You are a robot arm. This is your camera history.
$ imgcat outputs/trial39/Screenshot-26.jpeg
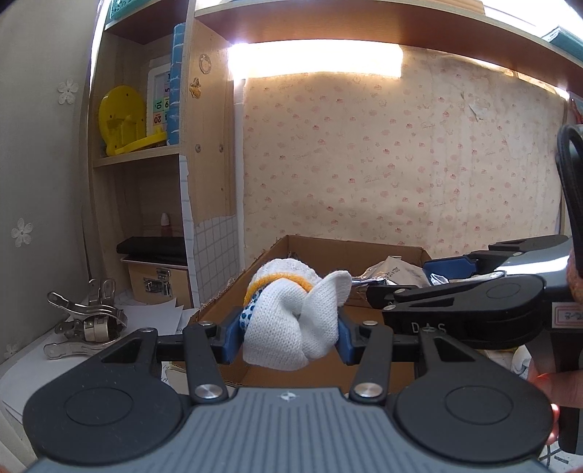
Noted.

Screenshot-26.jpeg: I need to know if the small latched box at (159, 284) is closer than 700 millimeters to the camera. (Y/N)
Y.

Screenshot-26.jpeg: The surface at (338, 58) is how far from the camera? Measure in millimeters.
Looking through the camera, the surface at (338, 58) is about 333 millimeters away.

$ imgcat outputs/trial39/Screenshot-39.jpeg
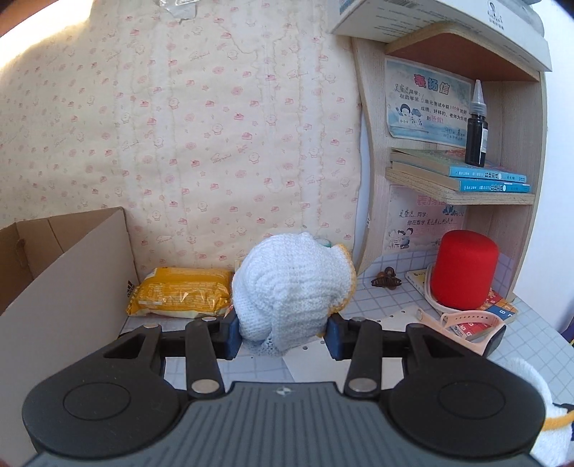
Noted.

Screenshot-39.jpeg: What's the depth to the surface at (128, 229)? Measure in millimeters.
The image puts the surface at (128, 229) at a depth of 293 millimeters.

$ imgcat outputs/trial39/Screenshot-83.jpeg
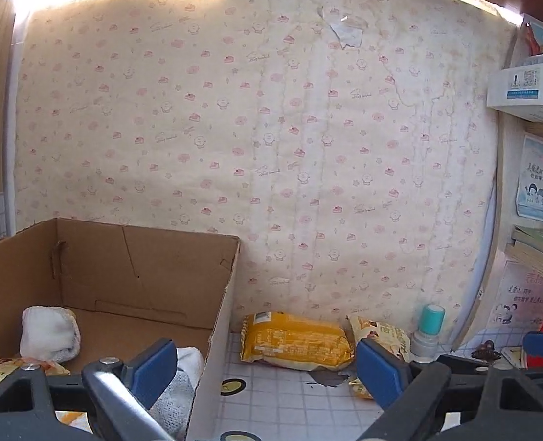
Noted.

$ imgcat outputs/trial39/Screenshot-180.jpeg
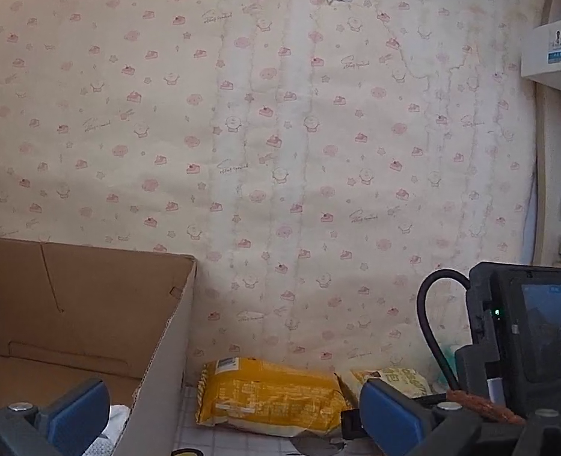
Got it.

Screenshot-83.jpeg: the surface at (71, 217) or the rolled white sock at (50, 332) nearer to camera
Between the surface at (71, 217) and the rolled white sock at (50, 332), the lens is nearest to the rolled white sock at (50, 332).

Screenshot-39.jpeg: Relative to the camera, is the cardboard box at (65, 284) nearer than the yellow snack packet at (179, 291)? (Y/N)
Y.

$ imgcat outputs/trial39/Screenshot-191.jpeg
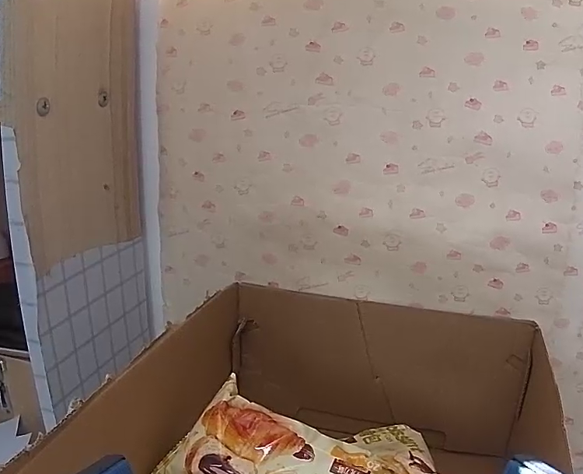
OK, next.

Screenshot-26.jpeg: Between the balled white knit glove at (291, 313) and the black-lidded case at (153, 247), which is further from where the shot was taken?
Measured from the camera, the farther of the black-lidded case at (153, 247) and the balled white knit glove at (291, 313) is the black-lidded case.

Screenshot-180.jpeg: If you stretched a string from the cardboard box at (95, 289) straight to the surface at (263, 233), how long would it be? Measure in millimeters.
Taking depth into account, the cardboard box at (95, 289) and the surface at (263, 233) are 142 millimeters apart.

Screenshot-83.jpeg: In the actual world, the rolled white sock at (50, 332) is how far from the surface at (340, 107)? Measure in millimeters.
distance from the rolled white sock at (50, 332) to the surface at (340, 107) is roughly 353 millimeters

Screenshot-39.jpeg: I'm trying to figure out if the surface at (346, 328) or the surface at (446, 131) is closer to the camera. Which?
Of the surface at (346, 328) and the surface at (446, 131), nearest the camera position is the surface at (346, 328).

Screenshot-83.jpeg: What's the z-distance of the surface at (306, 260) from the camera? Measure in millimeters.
Seen from the camera, the surface at (306, 260) lies at a depth of 392 millimeters.

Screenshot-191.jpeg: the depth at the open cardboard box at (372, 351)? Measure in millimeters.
The distance from the camera to the open cardboard box at (372, 351) is 404 millimeters.

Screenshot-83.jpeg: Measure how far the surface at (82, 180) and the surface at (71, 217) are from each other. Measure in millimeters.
The surface at (82, 180) and the surface at (71, 217) sit about 48 millimeters from each other.

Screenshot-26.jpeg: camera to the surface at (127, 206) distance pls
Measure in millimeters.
The surface at (127, 206) appears at a camera distance of 438 millimeters.

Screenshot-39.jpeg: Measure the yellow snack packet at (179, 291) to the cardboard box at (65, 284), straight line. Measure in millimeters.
The direct distance between the yellow snack packet at (179, 291) and the cardboard box at (65, 284) works out to 129 millimeters.

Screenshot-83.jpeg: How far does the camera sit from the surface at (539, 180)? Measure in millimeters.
Looking through the camera, the surface at (539, 180) is about 352 millimeters away.

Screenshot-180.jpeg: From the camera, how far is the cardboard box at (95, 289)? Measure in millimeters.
The cardboard box at (95, 289) is at a depth of 336 millimeters.

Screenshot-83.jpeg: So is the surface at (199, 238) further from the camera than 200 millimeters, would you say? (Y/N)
Y.

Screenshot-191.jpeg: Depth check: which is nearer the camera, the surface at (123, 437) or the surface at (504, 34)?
Comparing how far the surface at (123, 437) and the surface at (504, 34) are from the camera, the nearer is the surface at (123, 437).

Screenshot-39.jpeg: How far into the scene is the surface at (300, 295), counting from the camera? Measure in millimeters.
Seen from the camera, the surface at (300, 295) lies at a depth of 111 millimeters.

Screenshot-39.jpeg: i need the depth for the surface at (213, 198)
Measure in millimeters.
The range from the camera to the surface at (213, 198) is 292 millimeters.

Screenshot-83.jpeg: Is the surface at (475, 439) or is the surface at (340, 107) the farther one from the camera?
Between the surface at (475, 439) and the surface at (340, 107), the one lying at greater depth is the surface at (340, 107).

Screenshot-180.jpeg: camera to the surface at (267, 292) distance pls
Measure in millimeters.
Along the camera's viewing axis, the surface at (267, 292) is 357 millimeters out.

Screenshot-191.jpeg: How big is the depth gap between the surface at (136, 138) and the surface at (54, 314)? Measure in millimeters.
The surface at (136, 138) sits deeper in the scene than the surface at (54, 314), by 80 millimeters.

